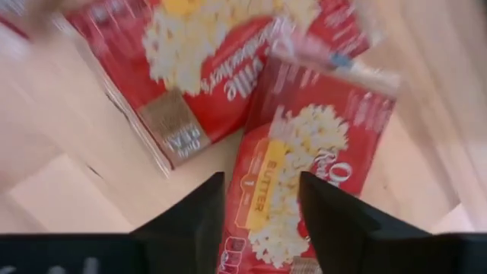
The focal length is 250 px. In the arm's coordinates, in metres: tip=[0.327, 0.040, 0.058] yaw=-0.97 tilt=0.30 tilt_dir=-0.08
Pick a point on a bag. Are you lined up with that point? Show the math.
Bag: at (293, 156)
Going straight down, the gripper lands at: (245, 158)
Gap right in the picture: about 0.032 m
Gap up in the picture: about 0.000 m
Picture right, in the arm's axes = (cos(yaw), sin(yaw)) = (cos(-0.97), sin(-0.97)) = (0.565, -0.825)
Picture up, in the arm's axes = (-sin(yaw), cos(yaw)) = (0.825, 0.565)
Move = gap right * picture right + gap up * picture up = 0.032 * (0.565, -0.825) + 0.000 * (0.825, 0.565) = (0.018, -0.026) m
Goal = tip + move = (0.327, 0.040) + (0.018, -0.026) = (0.345, 0.014) m
Length of the move = sqrt(0.018^2 + (-0.026)^2) = 0.032 m
Lined up (within 0.02 m)? 0.032 >= 0.02, so no
